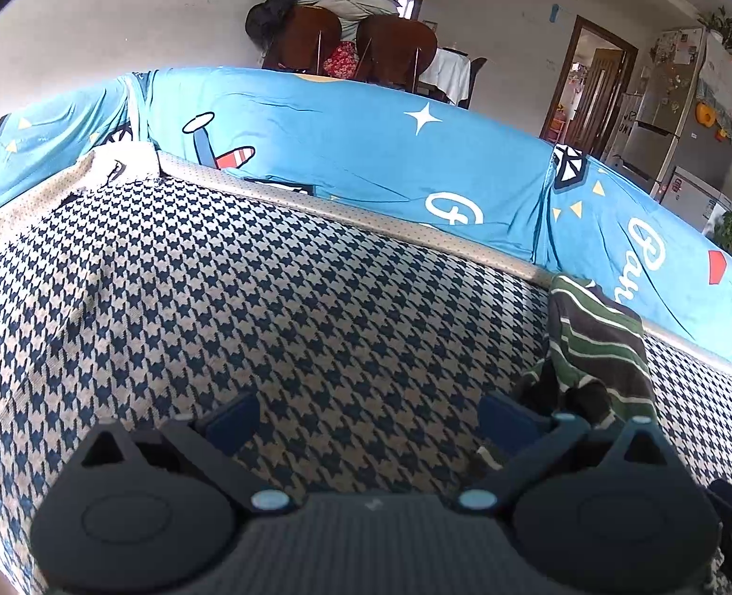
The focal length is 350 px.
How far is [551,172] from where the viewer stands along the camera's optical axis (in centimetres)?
39.1

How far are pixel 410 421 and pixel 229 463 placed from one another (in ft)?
0.635

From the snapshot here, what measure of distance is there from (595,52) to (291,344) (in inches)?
208.91

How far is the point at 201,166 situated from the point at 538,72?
407.7 centimetres

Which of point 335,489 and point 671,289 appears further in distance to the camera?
point 671,289

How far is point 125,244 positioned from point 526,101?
418.8 cm

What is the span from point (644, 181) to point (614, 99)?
212.1cm

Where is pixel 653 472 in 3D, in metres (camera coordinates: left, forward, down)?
(-0.066, 0.052, 0.039)

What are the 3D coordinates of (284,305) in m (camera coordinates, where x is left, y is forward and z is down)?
(0.073, 0.310, 0.007)

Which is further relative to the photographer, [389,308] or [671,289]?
[671,289]

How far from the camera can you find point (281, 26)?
1171 millimetres

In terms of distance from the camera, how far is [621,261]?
39.9cm

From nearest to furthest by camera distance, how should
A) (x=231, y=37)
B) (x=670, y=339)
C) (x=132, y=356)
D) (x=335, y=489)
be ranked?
(x=335, y=489), (x=132, y=356), (x=670, y=339), (x=231, y=37)

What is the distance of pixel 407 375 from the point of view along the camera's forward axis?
27.6cm

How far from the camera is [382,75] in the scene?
1362 mm

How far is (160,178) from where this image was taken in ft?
1.425

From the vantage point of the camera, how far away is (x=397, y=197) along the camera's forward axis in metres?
0.451

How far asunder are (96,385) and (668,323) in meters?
0.705

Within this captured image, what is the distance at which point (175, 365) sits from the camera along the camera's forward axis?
23.5 centimetres

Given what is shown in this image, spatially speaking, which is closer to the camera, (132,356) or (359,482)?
(359,482)

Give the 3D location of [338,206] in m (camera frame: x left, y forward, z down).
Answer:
(0.036, 0.451, -0.120)

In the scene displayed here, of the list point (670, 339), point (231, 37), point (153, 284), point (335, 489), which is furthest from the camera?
point (231, 37)

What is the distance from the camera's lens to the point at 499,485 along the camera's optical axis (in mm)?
62
